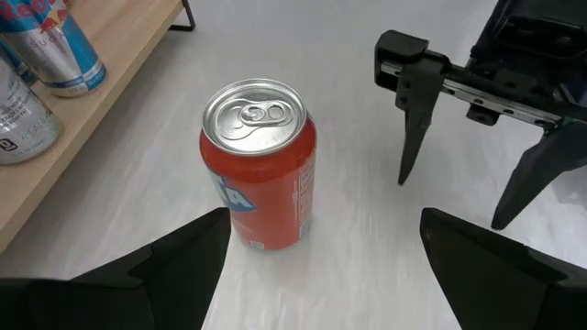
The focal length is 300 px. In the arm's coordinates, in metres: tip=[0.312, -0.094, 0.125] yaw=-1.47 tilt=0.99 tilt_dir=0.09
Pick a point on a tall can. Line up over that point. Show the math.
Tall can: pixel (31, 126)
Spot straight below the gripper: (306, 303)
Gap right in the picture ≈ -0.205 m
Gap up in the picture ≈ 0.102 m
Picture right, in the arm's axes = (cos(yaw), sin(yaw)) = (cos(-1.47), sin(-1.47)) = (0.101, -0.995)
Picture up, in the arm's axes = (-sin(yaw), cos(yaw)) = (0.995, 0.101)
Move = gap right × picture right + gap up × picture up = -0.205 × (0.101, -0.995) + 0.102 × (0.995, 0.101) = (0.081, 0.214) m
Target = tip + move = (0.312, -0.094) + (0.081, 0.214) = (0.393, 0.120) m
Distance to move = √(0.081² + 0.214²) = 0.229 m
Lined up to begin with (within 0.02 m)? 0.229 ≥ 0.02, so no
